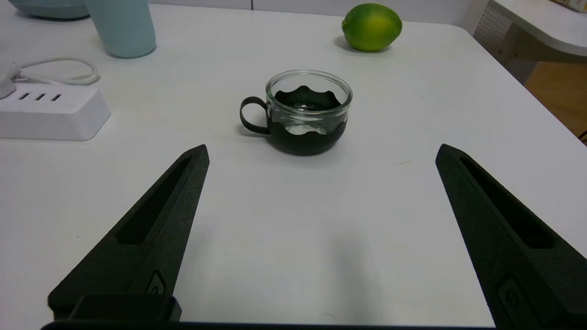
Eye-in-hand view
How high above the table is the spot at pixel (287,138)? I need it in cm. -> 2.0 centimeters
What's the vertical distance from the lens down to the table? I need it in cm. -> 18.2 centimeters
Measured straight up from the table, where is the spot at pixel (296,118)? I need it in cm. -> 4.3 centimeters
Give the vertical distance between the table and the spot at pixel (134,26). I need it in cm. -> 4.2 centimeters
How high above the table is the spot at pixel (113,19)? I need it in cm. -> 5.3 centimeters
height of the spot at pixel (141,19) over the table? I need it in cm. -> 4.8 centimeters
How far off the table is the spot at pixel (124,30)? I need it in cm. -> 3.9 centimeters
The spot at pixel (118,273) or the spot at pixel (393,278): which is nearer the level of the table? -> The spot at pixel (393,278)
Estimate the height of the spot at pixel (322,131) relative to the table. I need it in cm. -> 3.0 centimeters
